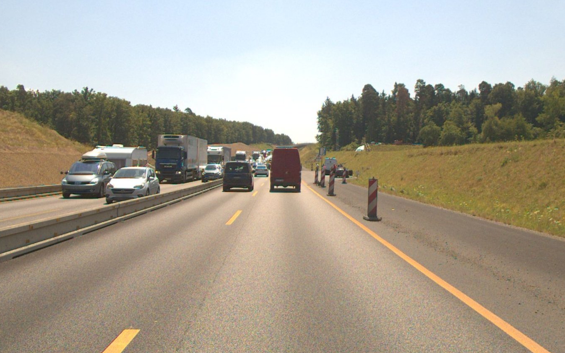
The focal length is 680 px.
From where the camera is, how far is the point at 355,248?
42.9ft

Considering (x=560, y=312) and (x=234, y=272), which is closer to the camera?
(x=560, y=312)

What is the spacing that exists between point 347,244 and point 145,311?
7266 mm

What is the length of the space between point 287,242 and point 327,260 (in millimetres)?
2841

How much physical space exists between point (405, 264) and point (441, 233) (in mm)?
5567

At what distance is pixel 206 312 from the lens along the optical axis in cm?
721

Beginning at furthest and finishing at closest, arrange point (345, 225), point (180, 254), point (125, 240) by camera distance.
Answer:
point (345, 225) > point (125, 240) > point (180, 254)

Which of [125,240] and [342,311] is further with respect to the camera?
[125,240]

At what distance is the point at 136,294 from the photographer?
27.2 feet

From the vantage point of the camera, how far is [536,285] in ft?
30.0

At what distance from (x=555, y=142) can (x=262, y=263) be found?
26.9 m

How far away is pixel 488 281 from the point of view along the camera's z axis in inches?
373

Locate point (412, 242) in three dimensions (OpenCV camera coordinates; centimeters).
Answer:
(276, 134, 1431)

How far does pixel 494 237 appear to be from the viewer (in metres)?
15.7

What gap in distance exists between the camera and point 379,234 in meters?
15.8

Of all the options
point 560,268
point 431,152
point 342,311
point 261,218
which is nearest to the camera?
point 342,311

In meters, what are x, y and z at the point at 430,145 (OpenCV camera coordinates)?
(13.72, -2.72, 62.44)

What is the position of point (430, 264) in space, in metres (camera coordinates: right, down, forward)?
(2.41, 1.37, 11.06)

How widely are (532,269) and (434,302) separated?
346 centimetres

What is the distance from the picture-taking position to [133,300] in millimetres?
7972

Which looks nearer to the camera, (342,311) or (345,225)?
(342,311)

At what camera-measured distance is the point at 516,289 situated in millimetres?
8754

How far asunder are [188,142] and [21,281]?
167 feet
